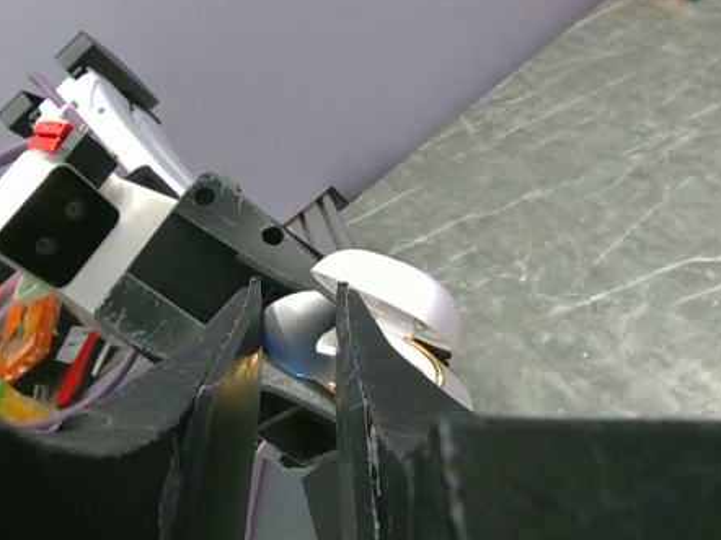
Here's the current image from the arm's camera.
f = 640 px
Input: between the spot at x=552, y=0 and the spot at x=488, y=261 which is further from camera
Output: The spot at x=552, y=0.
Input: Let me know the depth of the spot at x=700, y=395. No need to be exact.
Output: 0.41 m.
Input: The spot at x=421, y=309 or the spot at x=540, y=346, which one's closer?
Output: The spot at x=421, y=309.
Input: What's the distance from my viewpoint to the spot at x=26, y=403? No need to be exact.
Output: 0.74 m.
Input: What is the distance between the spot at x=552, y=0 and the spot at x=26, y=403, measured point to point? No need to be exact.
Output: 0.77 m.
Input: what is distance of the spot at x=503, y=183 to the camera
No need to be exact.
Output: 0.63 m.
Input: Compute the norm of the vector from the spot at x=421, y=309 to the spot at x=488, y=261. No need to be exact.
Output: 0.42 m.
